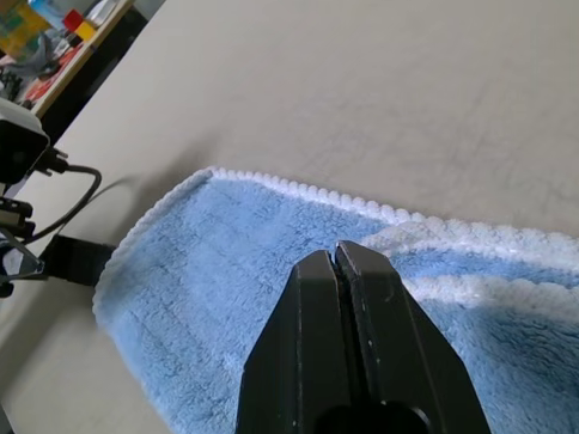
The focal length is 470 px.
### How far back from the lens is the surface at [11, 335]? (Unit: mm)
347 mm.

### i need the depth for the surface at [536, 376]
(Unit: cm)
10.5 cm.

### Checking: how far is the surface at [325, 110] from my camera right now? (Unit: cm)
24.6 cm.

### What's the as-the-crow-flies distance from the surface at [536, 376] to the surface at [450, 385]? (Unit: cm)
5.7 cm.

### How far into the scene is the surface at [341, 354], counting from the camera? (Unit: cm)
6.4 cm.

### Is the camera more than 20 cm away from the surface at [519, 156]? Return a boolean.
False

